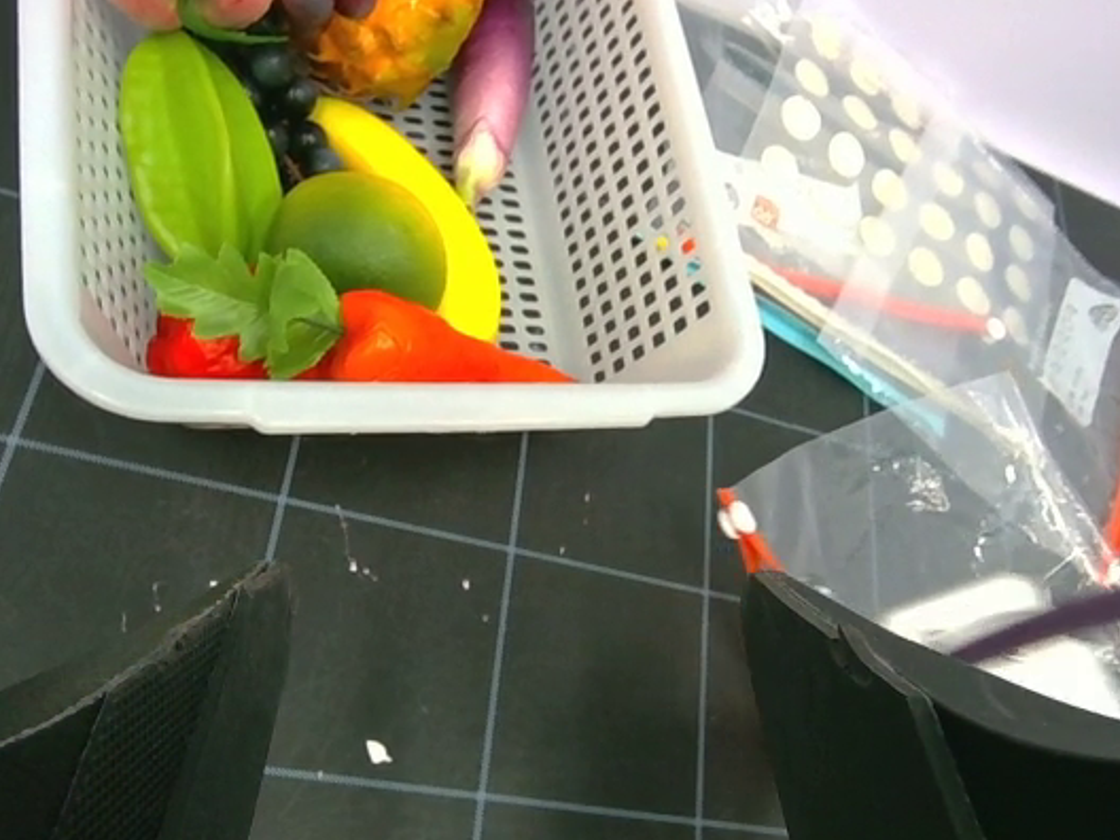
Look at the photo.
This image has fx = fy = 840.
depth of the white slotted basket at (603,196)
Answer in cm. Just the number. 40.5
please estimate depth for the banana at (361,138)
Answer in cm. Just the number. 37.7
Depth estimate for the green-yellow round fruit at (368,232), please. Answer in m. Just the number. 0.319
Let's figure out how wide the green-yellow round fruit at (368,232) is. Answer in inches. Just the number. 2.6
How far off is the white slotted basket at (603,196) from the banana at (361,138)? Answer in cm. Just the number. 11.7
